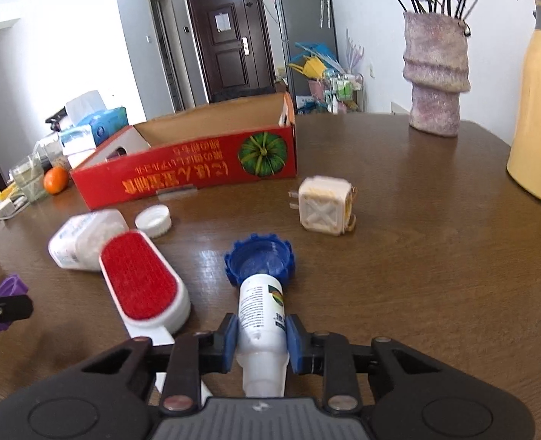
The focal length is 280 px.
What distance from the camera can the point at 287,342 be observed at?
116 millimetres

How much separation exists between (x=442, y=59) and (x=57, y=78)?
11.276 ft

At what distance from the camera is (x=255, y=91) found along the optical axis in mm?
1661

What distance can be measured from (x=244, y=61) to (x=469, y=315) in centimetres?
481.4

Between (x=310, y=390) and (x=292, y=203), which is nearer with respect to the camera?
(x=310, y=390)

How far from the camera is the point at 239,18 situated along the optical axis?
12.029 ft

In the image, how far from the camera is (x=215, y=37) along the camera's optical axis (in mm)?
3855

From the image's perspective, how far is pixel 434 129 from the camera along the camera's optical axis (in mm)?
453

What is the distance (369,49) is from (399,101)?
61.0cm

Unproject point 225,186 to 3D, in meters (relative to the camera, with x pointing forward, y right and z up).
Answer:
(0.359, -0.058, 0.044)

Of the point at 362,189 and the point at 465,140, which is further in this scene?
the point at 465,140

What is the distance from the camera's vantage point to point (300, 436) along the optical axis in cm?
4.2

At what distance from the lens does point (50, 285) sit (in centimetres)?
24.8

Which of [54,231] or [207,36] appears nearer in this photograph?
[54,231]

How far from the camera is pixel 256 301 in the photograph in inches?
5.35

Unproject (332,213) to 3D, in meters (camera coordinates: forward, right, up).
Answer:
(0.241, 0.053, 0.006)

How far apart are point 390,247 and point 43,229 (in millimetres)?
514

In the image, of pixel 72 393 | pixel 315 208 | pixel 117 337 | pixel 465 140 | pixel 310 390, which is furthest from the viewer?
pixel 465 140

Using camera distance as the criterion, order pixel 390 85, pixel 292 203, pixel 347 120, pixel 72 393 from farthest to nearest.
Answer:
pixel 390 85 → pixel 347 120 → pixel 292 203 → pixel 72 393

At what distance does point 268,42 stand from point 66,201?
450.1cm

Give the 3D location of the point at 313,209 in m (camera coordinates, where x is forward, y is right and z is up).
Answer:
(0.248, 0.038, 0.010)

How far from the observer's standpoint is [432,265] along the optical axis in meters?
0.205

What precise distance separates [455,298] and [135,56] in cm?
313.3
